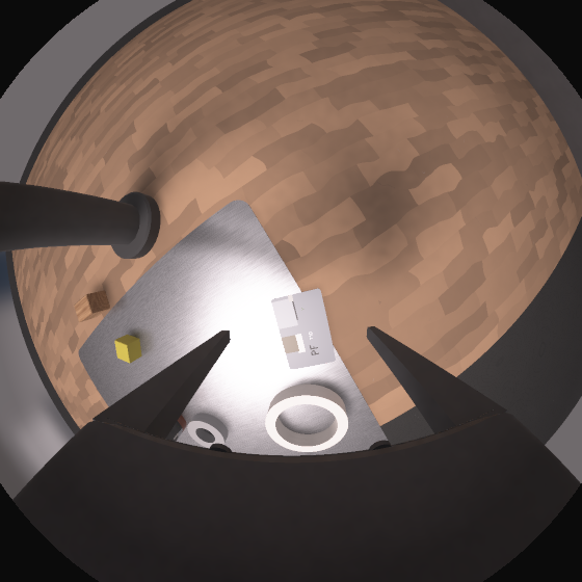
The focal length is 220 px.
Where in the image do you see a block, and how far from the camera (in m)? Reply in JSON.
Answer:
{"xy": [128, 348], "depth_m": 0.234}

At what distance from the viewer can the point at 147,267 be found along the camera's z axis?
24.4 centimetres

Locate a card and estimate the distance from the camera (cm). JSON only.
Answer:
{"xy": [303, 328], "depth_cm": 23.2}

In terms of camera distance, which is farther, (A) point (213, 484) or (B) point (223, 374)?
(B) point (223, 374)

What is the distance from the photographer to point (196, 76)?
0.20 meters

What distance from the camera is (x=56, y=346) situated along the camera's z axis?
0.31 metres

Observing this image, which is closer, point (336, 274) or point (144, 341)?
point (336, 274)

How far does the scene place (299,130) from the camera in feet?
0.66

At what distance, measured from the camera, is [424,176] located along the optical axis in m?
0.20

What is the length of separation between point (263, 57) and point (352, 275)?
346 millimetres

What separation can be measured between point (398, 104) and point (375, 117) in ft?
0.16

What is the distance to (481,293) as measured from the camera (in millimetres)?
207

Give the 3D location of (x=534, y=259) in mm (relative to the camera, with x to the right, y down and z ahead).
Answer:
(393, -51, 185)

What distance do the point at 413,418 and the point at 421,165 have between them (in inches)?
58.78

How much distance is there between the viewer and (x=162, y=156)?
220 millimetres

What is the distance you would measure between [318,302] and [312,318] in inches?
0.72

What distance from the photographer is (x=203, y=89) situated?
19.9 cm

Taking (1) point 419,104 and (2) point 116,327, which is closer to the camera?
(1) point 419,104

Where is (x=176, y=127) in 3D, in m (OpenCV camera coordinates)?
(-0.160, -0.229, 0.212)
